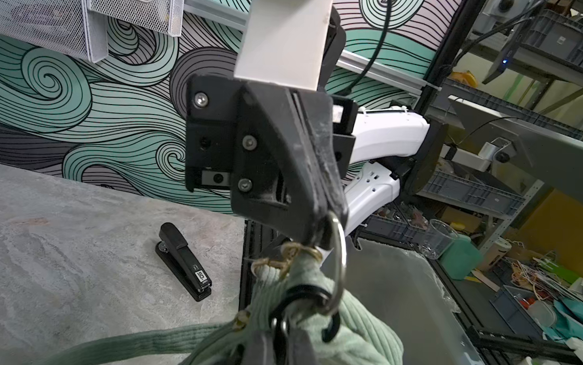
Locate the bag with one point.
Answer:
(360, 357)

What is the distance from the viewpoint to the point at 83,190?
23.02 inches

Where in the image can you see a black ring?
(300, 294)

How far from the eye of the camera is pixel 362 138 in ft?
1.166

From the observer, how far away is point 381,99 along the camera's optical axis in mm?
640

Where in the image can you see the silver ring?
(340, 263)

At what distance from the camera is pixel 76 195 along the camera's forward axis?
0.567 meters

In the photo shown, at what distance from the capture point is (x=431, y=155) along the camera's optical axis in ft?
1.477

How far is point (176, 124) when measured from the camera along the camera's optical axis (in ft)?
2.061

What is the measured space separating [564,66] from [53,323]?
2.478 metres

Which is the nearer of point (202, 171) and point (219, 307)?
point (202, 171)

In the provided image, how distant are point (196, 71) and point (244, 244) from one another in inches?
14.88

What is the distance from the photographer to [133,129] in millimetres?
623

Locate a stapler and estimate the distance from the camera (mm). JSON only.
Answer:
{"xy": [183, 263], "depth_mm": 469}

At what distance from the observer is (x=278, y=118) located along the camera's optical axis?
0.117 metres

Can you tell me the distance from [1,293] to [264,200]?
1.605 feet

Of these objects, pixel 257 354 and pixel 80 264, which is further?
pixel 80 264

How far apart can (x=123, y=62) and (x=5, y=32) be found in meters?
0.178

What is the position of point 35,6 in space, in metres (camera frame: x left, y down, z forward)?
(0.429, -0.275, 0.434)

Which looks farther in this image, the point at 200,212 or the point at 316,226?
the point at 200,212

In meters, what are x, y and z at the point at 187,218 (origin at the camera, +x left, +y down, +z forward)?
(0.254, 0.084, 0.628)
